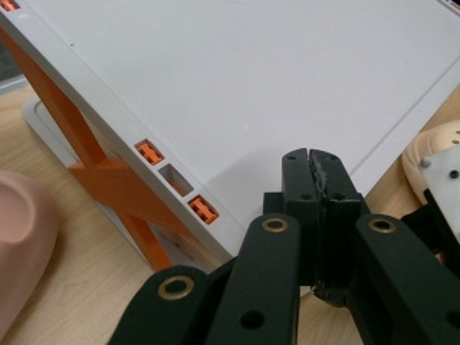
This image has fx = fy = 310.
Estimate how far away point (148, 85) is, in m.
0.120
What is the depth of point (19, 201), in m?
0.206
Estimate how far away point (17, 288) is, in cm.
19.1
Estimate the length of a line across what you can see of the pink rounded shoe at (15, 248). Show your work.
Physical span ≈ 9.5 cm
Edges: (15, 173), (15, 319)
Span in pixels = 319 - 173 = 146 px
